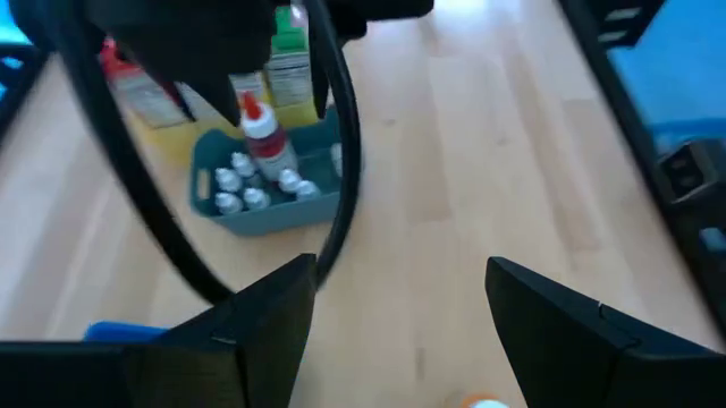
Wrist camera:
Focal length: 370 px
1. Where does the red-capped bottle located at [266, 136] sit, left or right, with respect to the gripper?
It's left for the red-capped bottle located at [266, 136].
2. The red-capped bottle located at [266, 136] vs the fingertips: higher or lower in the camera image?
In the camera image, the red-capped bottle located at [266, 136] appears higher than the fingertips.
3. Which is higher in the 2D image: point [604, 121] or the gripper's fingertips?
Point [604, 121] is higher in the 2D image.
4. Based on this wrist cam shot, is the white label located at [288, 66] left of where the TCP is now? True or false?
True.
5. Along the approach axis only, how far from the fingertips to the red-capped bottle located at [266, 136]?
Roughly 8.7 in.
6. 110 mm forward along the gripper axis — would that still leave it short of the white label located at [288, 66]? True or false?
True.
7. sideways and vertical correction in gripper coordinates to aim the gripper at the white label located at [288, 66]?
It's 3.2 in left and 2.5 in up in the gripper's frame.
